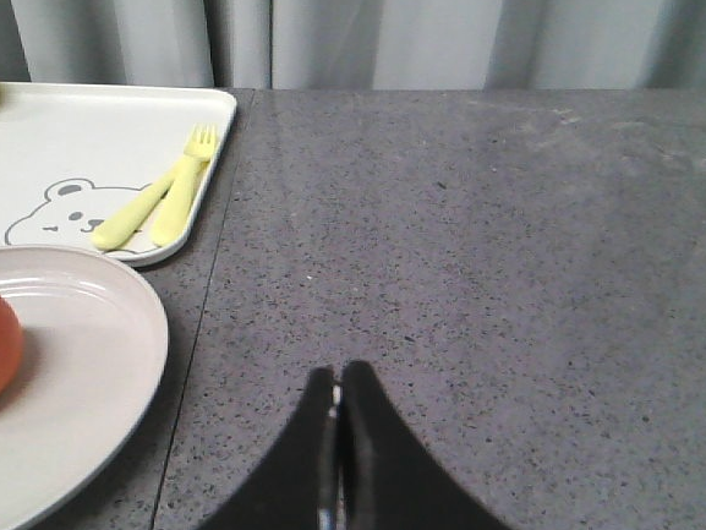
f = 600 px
<question>I'd like to know which is nearer the camera: the spot at (118,479) or the spot at (419,175).</question>
<answer>The spot at (118,479) is the nearer one.</answer>
<question>Guess how far the spot at (602,328) is from the lens. Measure in mm.</question>
<answer>The camera is 369 millimetres from the spot at (602,328).</answer>
<question>camera to the spot at (382,405) distance pls
Measure in mm.</question>
<answer>96 millimetres from the camera.</answer>
<question>Compute the depth of the spot at (549,373) in camera coordinates. Measure in mm.</question>
<answer>The depth is 340 millimetres.</answer>
